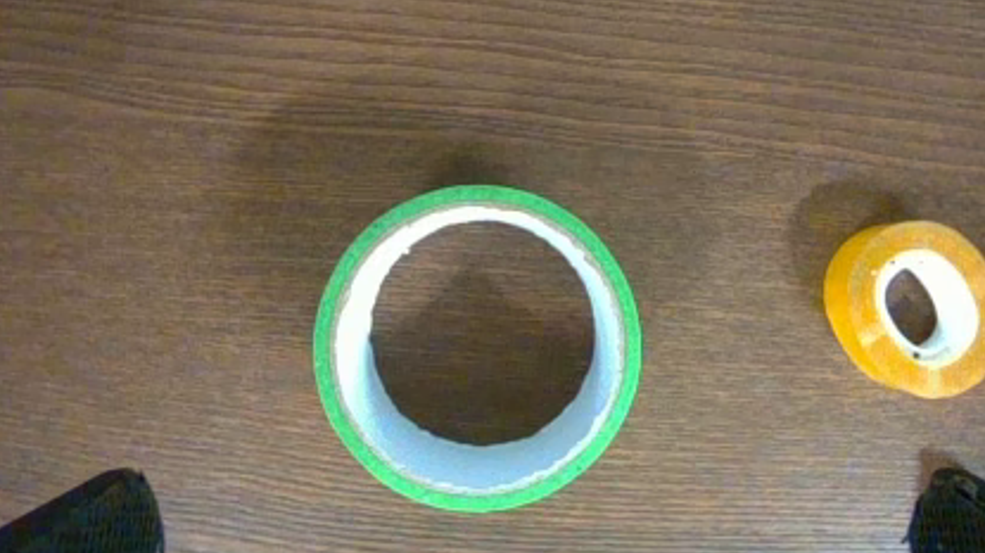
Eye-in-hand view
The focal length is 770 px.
Sliding the yellow tape roll at pixel (936, 366) over to the green tape roll at pixel (461, 478) would move it in the image in this vertical direction: down.
Horizontally in the image, the yellow tape roll at pixel (936, 366) is, relative to the green tape roll at pixel (461, 478), to the right.
